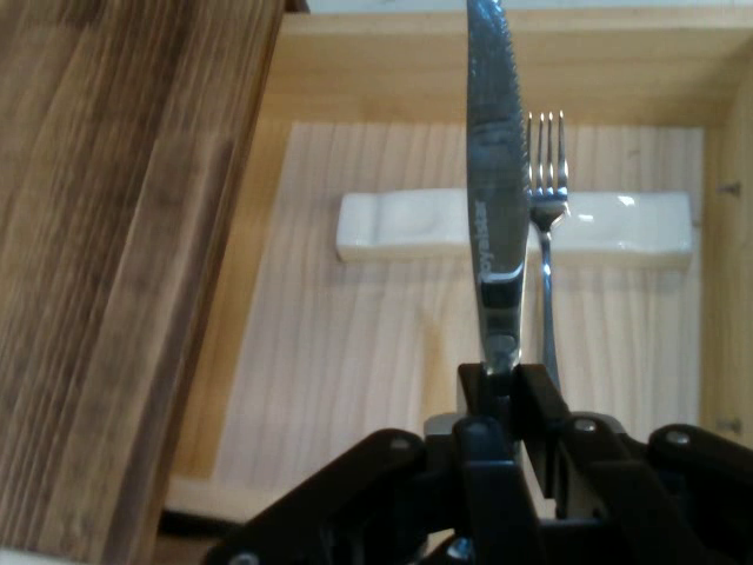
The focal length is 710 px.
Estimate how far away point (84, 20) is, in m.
0.445
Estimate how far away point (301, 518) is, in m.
0.109
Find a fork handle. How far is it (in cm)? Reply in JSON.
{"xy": [545, 236], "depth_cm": 42.2}
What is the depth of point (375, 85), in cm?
46.5
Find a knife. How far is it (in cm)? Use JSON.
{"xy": [498, 152], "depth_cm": 15.7}
